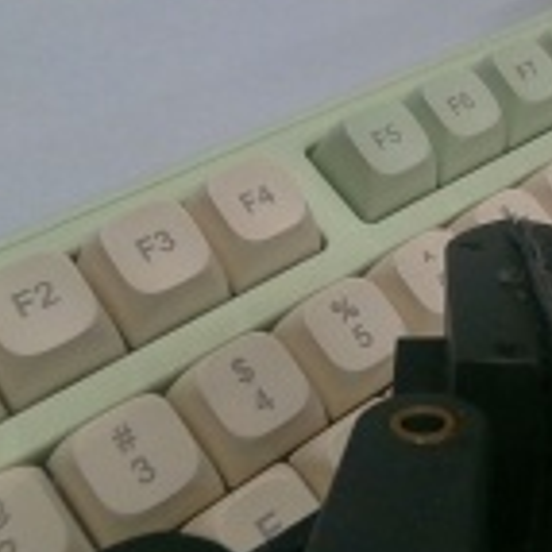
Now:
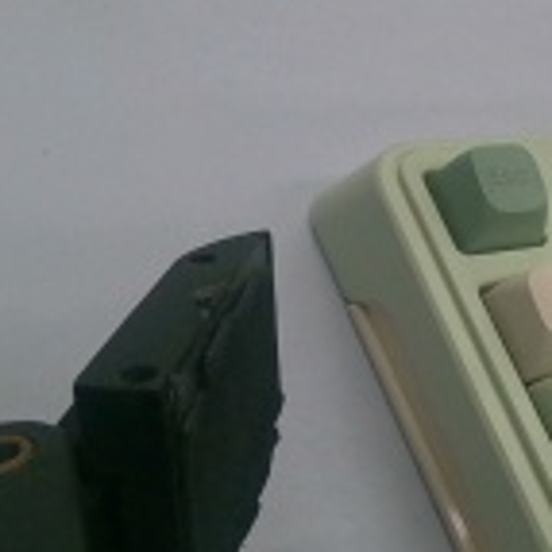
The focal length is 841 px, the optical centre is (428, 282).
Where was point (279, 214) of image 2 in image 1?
out of view
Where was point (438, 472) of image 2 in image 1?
out of view
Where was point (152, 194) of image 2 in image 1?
out of view
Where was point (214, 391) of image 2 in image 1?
on the gripper
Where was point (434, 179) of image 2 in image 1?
out of view
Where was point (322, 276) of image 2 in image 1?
out of view
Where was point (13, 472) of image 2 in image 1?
on the gripper
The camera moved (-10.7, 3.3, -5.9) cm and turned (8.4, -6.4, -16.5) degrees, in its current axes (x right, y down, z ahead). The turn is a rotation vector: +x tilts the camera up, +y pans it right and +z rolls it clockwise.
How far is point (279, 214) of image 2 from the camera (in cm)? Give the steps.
Same point in image 1: out of view, so can't triangulate
Estimated depth ≈ 18.5 cm
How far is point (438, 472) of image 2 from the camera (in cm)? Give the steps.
Same point in image 1: out of view, so can't triangulate
Estimated depth ≈ 14.9 cm
